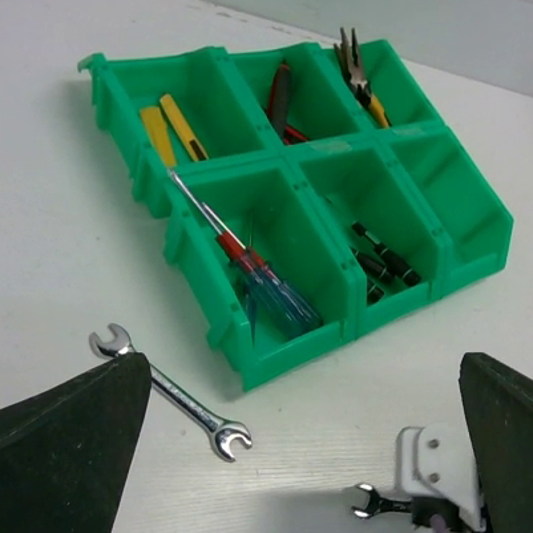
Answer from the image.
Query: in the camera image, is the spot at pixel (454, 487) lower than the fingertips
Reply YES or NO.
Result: YES
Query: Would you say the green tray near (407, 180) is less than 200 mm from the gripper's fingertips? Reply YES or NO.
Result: NO
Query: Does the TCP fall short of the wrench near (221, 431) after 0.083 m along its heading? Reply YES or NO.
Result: YES
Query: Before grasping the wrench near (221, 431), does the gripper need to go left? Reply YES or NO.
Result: YES
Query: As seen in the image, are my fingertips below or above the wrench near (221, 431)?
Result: above
